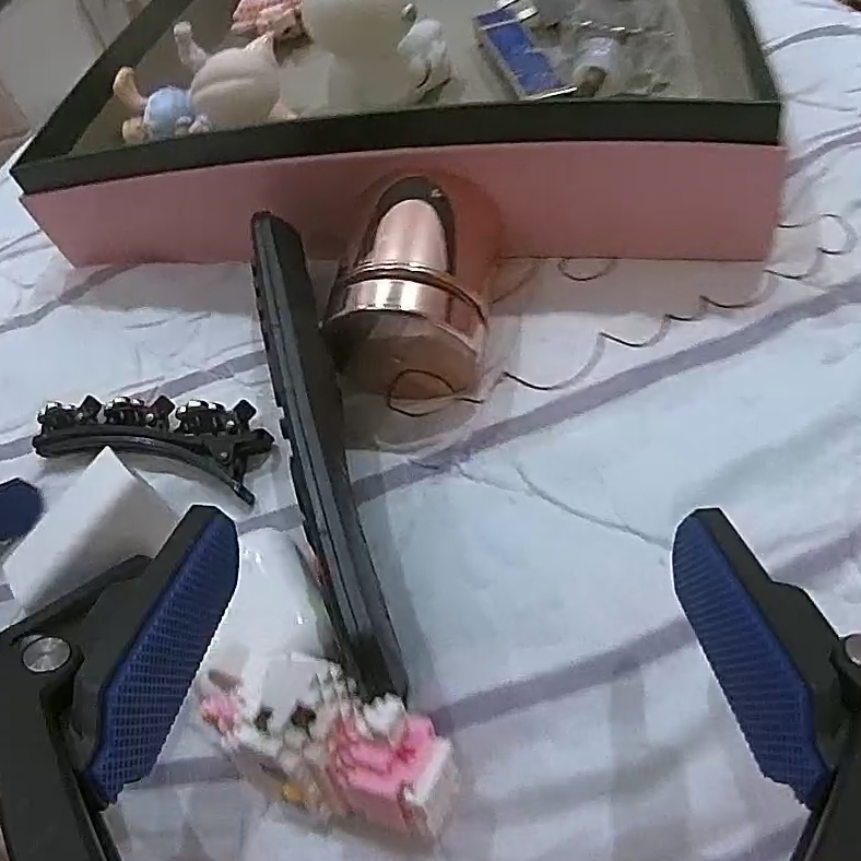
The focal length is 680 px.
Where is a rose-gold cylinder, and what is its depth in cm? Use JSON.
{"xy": [407, 316], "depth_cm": 17.5}
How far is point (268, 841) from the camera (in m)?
0.127
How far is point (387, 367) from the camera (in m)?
0.190
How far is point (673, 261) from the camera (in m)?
0.209
